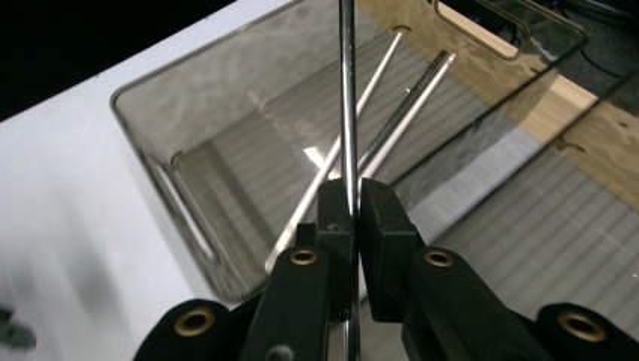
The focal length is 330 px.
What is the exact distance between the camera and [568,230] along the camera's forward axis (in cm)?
21.8

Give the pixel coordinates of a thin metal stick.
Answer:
(347, 91)

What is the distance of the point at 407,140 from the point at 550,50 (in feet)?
0.367

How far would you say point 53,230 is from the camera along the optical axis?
0.249 metres

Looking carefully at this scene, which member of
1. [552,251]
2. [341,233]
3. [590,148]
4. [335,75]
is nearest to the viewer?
[341,233]

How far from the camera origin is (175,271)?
0.227 meters

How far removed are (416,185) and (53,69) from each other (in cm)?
47.8

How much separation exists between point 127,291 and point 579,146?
340mm

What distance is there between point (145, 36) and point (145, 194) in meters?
0.281

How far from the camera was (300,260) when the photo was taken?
0.066m

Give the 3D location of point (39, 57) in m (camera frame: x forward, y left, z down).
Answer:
(0.405, 0.348, -0.153)

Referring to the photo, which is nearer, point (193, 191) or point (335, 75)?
point (193, 191)

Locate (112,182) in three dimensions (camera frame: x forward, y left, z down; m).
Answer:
(0.264, 0.168, 0.002)

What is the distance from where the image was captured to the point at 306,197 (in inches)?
9.46

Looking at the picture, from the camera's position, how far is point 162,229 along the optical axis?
0.242m

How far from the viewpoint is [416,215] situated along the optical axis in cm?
23.1

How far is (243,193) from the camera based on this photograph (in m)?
0.249

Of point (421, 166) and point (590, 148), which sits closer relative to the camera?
point (421, 166)
